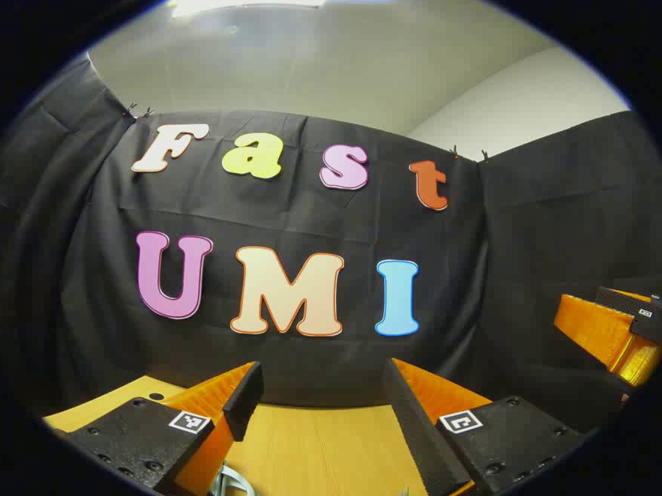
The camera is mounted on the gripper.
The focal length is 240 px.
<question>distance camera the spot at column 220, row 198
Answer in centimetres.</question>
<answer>Somewhere near 68.1 cm.</answer>
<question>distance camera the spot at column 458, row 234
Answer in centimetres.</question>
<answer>Somewhere near 77.3 cm.</answer>
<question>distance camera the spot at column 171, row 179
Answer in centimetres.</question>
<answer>Somewhere near 66.5 cm.</answer>
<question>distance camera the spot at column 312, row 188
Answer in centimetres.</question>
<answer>Somewhere near 73.0 cm.</answer>
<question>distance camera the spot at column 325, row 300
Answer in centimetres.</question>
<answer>Somewhere near 68.8 cm.</answer>
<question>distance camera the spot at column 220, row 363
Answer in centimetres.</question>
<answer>Somewhere near 63.3 cm.</answer>
